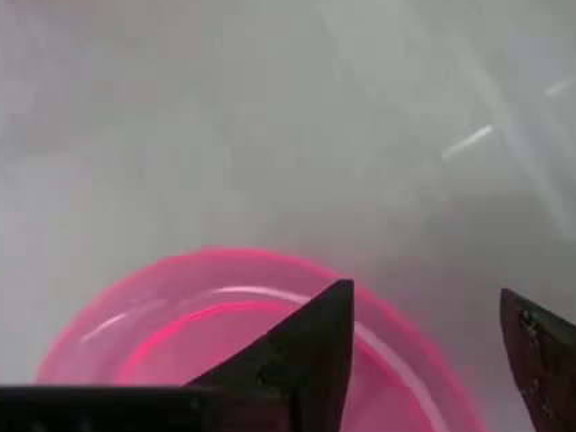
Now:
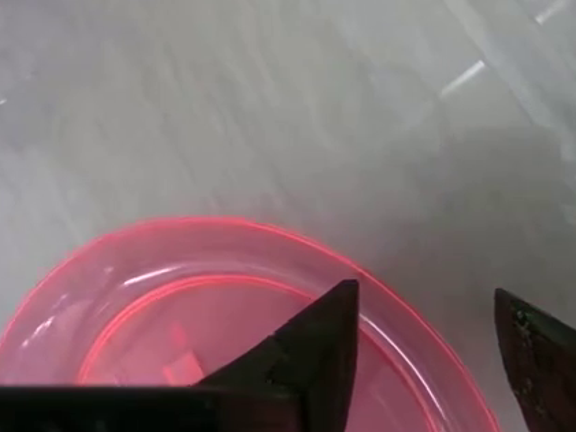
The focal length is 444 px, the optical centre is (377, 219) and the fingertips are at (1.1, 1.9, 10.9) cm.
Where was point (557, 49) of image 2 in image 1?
[558, 121]
